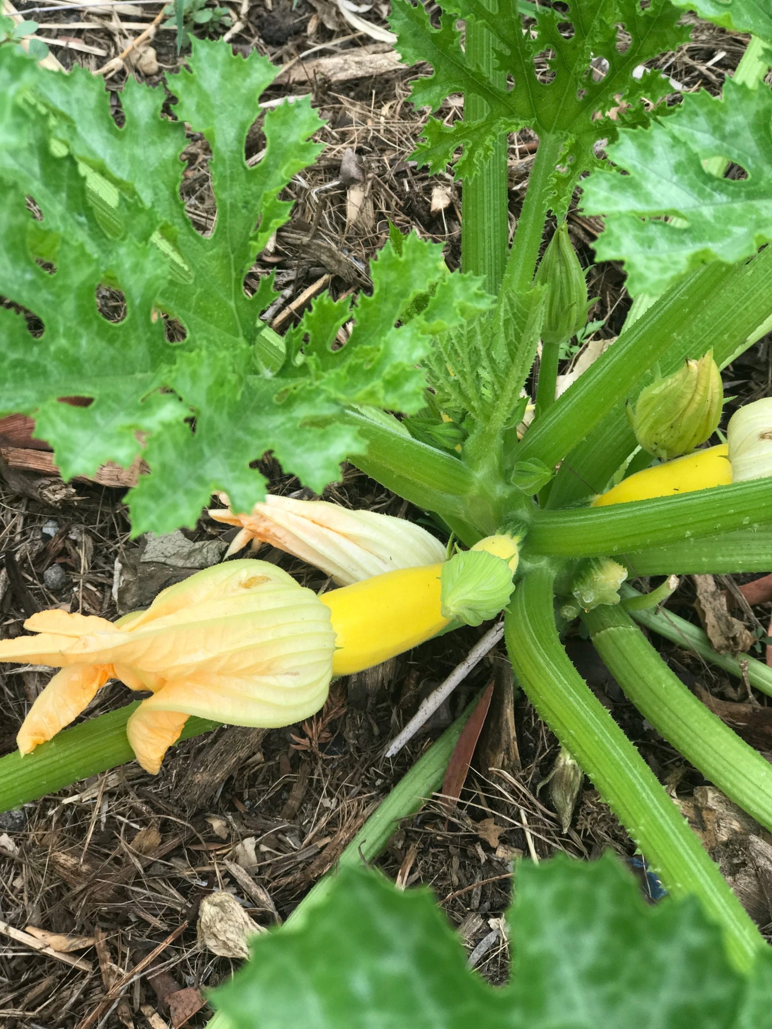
The real-world distance between the green flower bud located at (x=562, y=289) and the piece of bark located at (x=465, y=750) is approximately 21.8 centimetres.
Comparing the green plant stem located at (x=618, y=764) with pixel (x=473, y=691), the nearer to the camera is the green plant stem located at (x=618, y=764).
The distance between the lens and pixel (x=28, y=507) is 76.1 centimetres.
The estimated depth of the green flower bud located at (x=562, y=289) from the camera is 64.2 centimetres.
